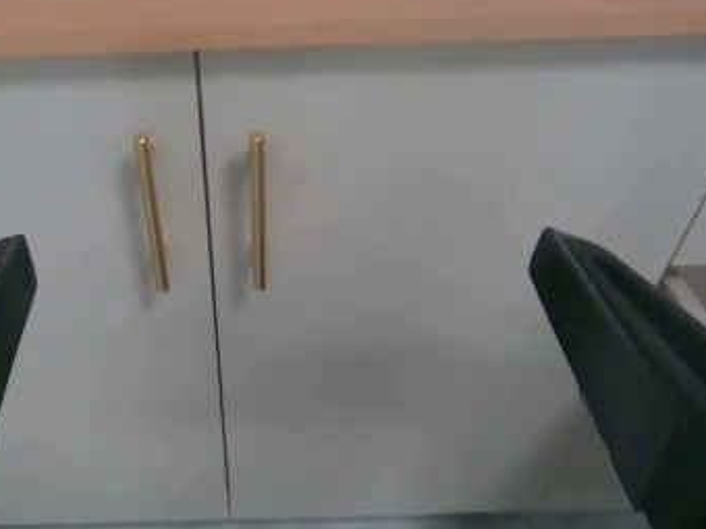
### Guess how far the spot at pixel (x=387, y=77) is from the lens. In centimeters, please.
44.8 centimeters

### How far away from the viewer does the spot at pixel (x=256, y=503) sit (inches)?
31.9 inches

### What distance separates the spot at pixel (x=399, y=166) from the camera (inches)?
19.7 inches

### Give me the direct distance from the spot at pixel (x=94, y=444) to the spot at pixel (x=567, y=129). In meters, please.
0.533 meters

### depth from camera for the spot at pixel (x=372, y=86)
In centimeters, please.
45.0 centimeters

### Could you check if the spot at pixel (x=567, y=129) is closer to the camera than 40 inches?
yes

